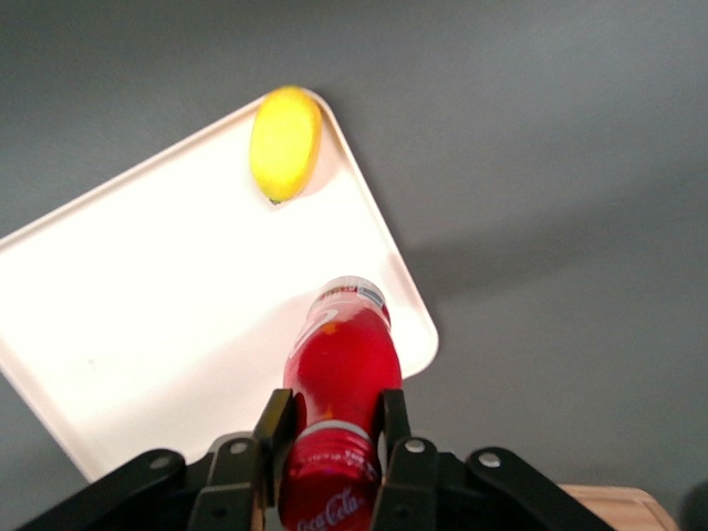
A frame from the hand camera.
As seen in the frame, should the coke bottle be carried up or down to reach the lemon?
Up

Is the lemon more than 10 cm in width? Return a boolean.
False

